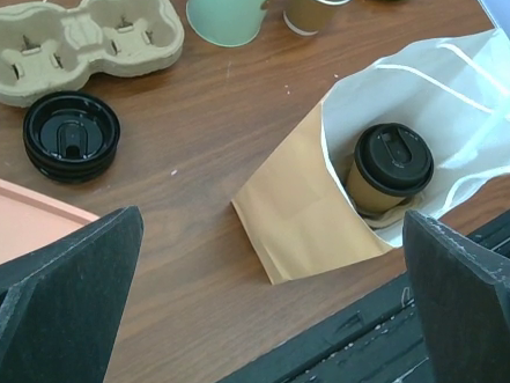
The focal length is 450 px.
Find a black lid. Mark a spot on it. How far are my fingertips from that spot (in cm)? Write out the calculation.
Where the fingertips would meet: pixel (270, 218), depth ≈ 14.8 cm
Black lid: pixel (71, 127), depth ≈ 46.5 cm
Ahead = object depth − fingertip depth = 46.5 − 14.8 = 31.7 cm
Right of the fingertips ≈ -22.5 cm
Down from the fingertips ≈ -4.1 cm
Straight-line distance = √(ahead² + right² + down²) = √(31.7² + (-22.5)² + (-4.1)²) = 39.1 cm
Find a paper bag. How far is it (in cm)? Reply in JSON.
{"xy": [441, 87], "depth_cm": 47.7}
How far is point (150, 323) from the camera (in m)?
0.464
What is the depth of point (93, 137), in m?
0.476
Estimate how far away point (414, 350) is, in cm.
54.4
